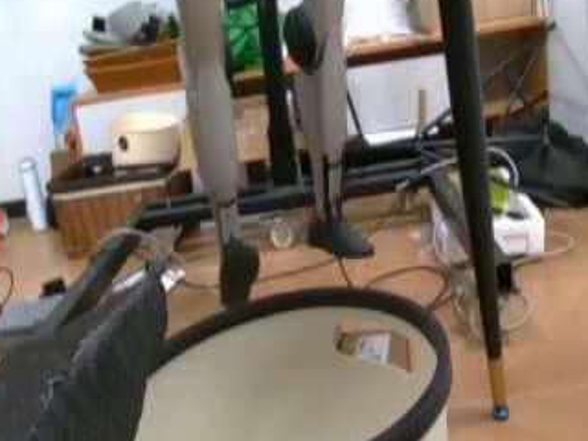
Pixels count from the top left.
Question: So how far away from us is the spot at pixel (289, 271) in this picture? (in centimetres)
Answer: 179 centimetres

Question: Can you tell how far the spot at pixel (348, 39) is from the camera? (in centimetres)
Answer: 235 centimetres

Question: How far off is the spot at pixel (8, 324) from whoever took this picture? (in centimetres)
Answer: 156 centimetres

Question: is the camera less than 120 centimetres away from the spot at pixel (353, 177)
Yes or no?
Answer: no

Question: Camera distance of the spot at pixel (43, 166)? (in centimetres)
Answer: 267 centimetres

